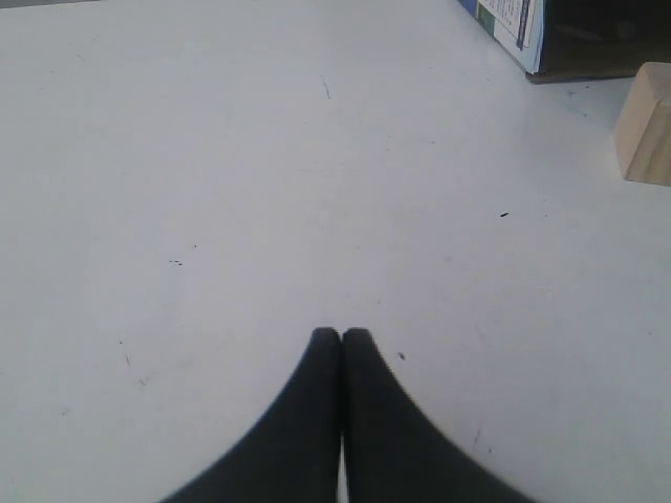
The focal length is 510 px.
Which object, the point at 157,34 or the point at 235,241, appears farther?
the point at 157,34

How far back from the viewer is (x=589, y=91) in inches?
18.70

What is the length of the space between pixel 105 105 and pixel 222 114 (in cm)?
11.5

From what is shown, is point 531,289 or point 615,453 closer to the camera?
point 615,453

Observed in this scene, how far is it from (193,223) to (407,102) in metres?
0.23

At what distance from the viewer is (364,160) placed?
40.8 cm

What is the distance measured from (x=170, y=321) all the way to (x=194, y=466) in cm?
8.8

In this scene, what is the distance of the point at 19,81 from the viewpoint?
529mm

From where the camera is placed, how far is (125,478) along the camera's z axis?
23.6 cm

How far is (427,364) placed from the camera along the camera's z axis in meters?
0.27

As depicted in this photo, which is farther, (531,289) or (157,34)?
(157,34)

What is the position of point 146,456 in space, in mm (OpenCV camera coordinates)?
(-88, 107, 244)

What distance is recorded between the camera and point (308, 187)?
386 millimetres

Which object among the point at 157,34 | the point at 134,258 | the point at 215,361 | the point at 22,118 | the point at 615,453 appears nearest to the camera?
the point at 615,453

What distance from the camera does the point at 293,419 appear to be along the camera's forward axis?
0.08 metres

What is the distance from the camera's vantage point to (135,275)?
0.33 meters

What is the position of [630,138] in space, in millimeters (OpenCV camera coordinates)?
(211, -64, 371)

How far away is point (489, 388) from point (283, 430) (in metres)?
0.21

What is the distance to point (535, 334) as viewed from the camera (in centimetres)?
28.5

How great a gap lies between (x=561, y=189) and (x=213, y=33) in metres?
0.43

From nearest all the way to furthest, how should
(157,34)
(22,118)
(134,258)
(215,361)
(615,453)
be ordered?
(615,453), (215,361), (134,258), (22,118), (157,34)

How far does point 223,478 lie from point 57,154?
0.43 meters

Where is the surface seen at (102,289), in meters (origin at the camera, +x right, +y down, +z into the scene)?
(-0.142, 0.038, 0.320)
